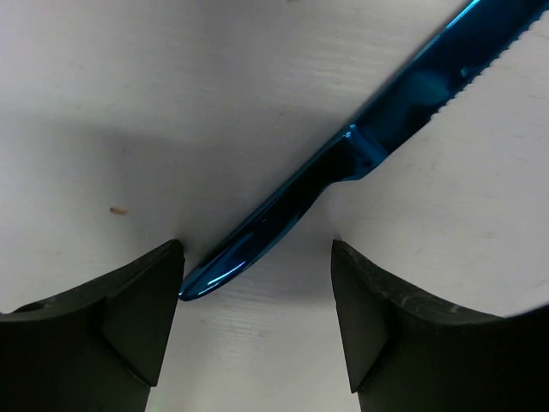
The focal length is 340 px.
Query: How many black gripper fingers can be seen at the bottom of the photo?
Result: Two
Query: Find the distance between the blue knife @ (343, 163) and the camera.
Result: 5 inches
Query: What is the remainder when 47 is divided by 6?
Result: The remainder is 5
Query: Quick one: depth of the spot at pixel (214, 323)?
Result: 7 inches
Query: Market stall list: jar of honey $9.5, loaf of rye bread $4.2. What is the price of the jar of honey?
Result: The jar of honey costs $9.5.
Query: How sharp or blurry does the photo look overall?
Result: Slightly soft and blurry
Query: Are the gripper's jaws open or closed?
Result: Open, with a gap between
